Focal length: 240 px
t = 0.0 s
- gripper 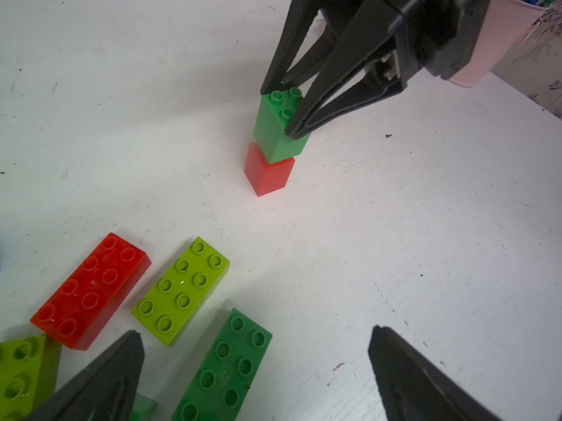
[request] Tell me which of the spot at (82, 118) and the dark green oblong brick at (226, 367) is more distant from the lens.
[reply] the spot at (82, 118)
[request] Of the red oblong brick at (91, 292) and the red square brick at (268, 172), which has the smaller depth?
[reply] the red oblong brick
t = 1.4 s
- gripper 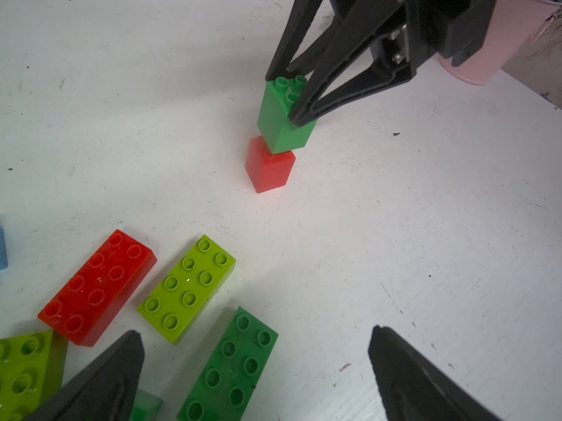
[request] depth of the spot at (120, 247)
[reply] 156 millimetres
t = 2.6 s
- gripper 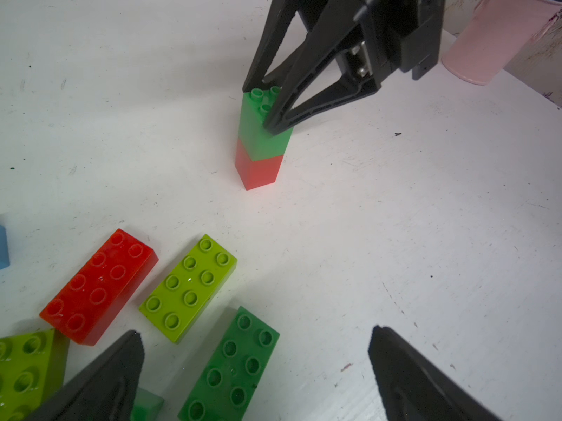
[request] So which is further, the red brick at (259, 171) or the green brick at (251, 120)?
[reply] the red brick
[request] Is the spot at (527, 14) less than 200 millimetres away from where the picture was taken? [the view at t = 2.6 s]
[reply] no
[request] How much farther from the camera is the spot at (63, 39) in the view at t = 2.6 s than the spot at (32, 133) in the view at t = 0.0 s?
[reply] 68 millimetres
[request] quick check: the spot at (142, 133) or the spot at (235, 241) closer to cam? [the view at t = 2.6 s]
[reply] the spot at (235, 241)
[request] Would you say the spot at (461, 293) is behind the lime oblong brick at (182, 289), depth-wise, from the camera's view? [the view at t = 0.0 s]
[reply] yes
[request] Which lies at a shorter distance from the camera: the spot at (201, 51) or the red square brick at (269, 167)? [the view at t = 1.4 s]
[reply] the red square brick at (269, 167)
